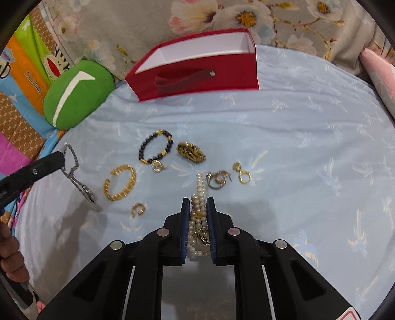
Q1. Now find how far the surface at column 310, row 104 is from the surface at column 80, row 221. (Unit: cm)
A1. Approximately 47 cm.

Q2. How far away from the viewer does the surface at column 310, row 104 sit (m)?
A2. The depth is 0.23 m.

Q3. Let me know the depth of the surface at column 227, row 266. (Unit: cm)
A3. 11 cm from the camera.

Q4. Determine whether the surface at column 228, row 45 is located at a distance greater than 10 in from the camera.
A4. yes

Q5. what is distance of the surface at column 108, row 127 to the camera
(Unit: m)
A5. About 0.33 m.

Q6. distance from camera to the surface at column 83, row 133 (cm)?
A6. 38 cm from the camera.

